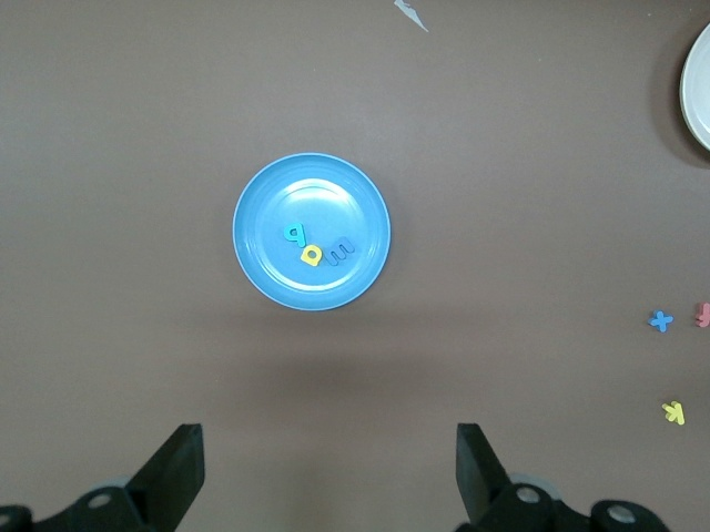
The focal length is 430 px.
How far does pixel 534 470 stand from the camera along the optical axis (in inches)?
23.93

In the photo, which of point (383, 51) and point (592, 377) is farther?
point (592, 377)

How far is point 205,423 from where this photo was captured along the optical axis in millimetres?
596

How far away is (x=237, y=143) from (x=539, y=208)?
39.9 cm

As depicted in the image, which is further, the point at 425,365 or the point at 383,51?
the point at 425,365

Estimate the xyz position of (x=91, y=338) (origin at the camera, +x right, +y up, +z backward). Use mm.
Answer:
(-362, -92, -579)

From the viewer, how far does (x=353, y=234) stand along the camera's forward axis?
0.557m

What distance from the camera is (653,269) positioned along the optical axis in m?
0.571

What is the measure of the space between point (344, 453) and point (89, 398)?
1.189 feet

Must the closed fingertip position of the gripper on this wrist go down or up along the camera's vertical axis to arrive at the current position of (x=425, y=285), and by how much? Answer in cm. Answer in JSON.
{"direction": "up", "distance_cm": 4.3}

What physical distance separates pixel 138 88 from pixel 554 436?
72.4 cm

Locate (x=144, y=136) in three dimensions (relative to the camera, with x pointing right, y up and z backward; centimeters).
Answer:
(-27.2, 17.1, -54.4)

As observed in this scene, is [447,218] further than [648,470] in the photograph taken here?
No

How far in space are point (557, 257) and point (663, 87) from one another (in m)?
0.250

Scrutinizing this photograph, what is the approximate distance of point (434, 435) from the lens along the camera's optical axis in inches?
23.61

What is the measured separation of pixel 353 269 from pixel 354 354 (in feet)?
0.382

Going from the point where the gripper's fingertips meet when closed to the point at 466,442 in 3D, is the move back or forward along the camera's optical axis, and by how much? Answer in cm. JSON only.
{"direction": "back", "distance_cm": 2.9}

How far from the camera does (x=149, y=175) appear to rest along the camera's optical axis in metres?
0.550

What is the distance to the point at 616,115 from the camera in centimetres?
54.4

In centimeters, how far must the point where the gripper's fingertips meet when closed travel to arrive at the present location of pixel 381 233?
40.0

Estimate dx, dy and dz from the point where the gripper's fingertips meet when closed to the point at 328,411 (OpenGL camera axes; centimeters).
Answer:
(-3.0, -13.3, -43.0)

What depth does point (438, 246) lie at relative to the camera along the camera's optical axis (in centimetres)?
56.5

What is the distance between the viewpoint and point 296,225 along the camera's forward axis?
55.4 centimetres

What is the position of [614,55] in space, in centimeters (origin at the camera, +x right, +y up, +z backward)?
(32.1, 27.0, -53.4)

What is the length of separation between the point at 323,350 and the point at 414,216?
217 mm
